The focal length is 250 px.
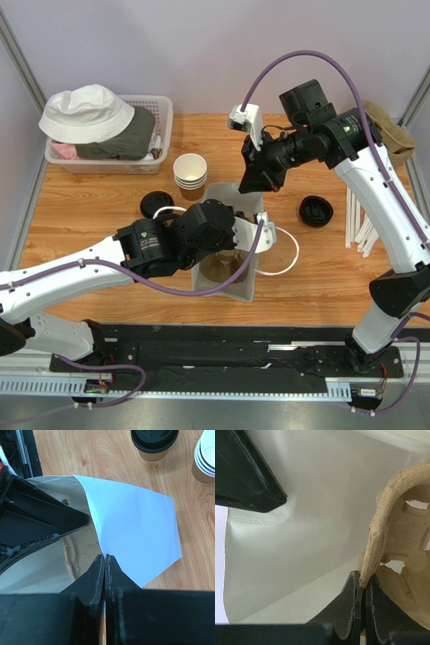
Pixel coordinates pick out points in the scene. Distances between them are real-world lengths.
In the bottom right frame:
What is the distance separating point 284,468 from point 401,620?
0.087m

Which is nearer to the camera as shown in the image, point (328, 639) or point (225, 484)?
point (328, 639)

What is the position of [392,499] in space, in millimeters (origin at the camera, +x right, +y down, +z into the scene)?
(30, -16, 103)

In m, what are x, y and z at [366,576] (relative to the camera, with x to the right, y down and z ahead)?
(0.021, 0.019, 0.118)

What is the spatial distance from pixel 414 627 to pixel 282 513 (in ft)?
0.313

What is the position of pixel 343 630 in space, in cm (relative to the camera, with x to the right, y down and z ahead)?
(0.6, 2.5, 6.8)

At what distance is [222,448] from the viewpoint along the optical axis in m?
0.096

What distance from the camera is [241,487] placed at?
0.108 metres

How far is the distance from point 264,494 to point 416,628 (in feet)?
0.266

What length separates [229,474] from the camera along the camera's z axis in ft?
0.338

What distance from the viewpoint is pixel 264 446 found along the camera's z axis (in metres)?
0.111

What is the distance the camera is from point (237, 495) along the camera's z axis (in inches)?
4.30

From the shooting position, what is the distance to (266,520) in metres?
0.142

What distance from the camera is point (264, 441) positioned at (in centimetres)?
11.0

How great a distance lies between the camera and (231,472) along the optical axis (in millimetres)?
102

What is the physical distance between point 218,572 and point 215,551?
6.2 centimetres

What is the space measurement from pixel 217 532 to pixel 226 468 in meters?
0.574

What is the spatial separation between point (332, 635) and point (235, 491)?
0.088 meters

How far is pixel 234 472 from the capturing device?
103 mm
